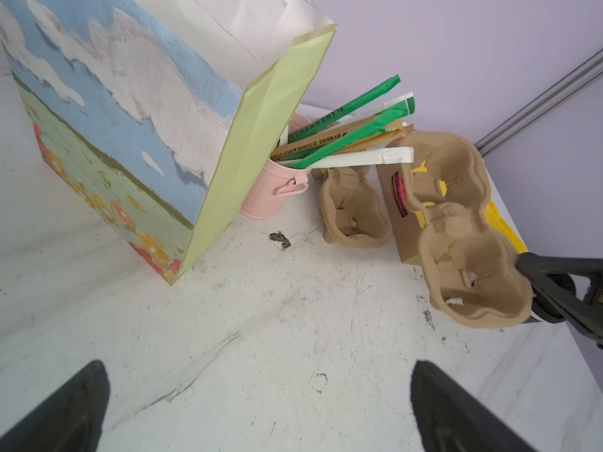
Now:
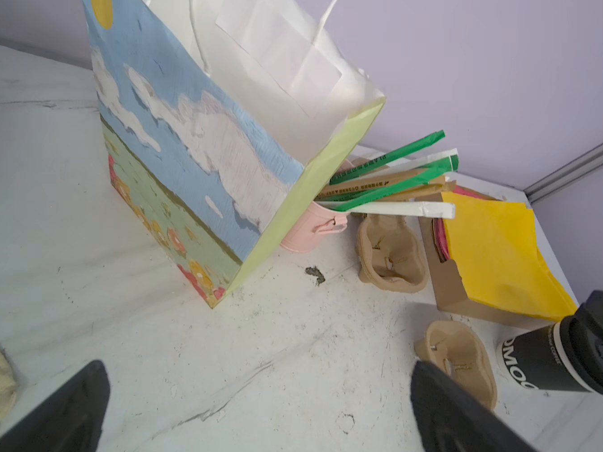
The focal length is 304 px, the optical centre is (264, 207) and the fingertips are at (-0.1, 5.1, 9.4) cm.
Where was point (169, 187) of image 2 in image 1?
[102, 149]
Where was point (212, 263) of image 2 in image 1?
[162, 233]
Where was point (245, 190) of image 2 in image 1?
[182, 134]
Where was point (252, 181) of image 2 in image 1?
[188, 121]
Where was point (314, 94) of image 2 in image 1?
[259, 31]
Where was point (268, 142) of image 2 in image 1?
[198, 65]
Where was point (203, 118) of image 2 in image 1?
[121, 47]
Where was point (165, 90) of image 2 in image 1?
[73, 18]
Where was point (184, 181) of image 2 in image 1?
[116, 137]
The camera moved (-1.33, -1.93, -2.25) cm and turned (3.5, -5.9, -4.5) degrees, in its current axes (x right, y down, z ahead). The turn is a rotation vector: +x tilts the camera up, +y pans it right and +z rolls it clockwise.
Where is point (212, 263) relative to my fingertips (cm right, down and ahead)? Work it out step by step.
Same point in image 1: (162, 233)
Lens distortion: small
With the camera's turn undone = (162, 233) rotated by (-3.5, 5.9, 4.5) degrees = (193, 244)
Disparity in x = 193 - 212 = -19 px
Pixels from centre = 193 - 264 = -71 px
Depth = (focal length · move right - pixels from centre · move ahead) / disparity = (304 · (-1.33) - (-71) · (-2.25)) / (-19) = (-404.32 - 159.75) / (-19) = -564.07 / (-19) = 29.7 cm
Right of the camera ≈ -5.1 cm
Down from the camera ≈ 5.1 cm
From the fingertips = (right, down, depth) - fingertips = (-5.1, 5.1, 29.7) - (-0.1, 5.1, 9.4) = (-5.0, 0.0, 20.3) cm
Would closing now pinch that exact spot? no
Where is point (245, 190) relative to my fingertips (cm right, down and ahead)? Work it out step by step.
Same point in image 1: (182, 134)
Lens distortion: small, but non-square pixels can throw off triangulation
Estimated depth ≈ 19.9 cm
Right of the camera = (x - centre x) · depth / focal length = (245 - 264) · 19.9 / 304 = -1.2 cm
Down from the camera = (y - centre y) · depth / focal length = (190 - 207) · 19.9 / 304 = -1.1 cm
From the fingertips = (right, down, depth) - fingertips = (-1.2, -1.1, 19.9) - (-0.1, 5.1, 9.4) = (-1.1, -6.2, 10.5) cm
Would closing now pinch that exact spot? no
